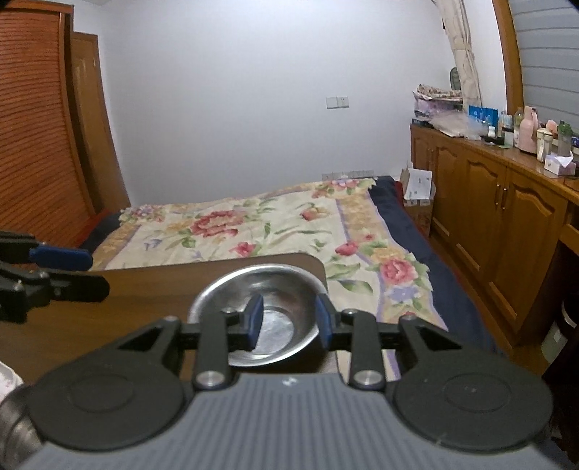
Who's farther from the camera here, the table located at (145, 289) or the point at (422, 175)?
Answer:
The point at (422, 175).
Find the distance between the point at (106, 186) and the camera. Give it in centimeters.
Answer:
~182.7 centimeters.
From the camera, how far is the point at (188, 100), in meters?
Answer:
~1.766 meters.
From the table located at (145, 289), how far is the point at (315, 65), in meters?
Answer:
~1.912 meters.
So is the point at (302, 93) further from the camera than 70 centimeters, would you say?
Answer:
Yes.
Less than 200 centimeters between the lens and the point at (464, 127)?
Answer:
Yes.
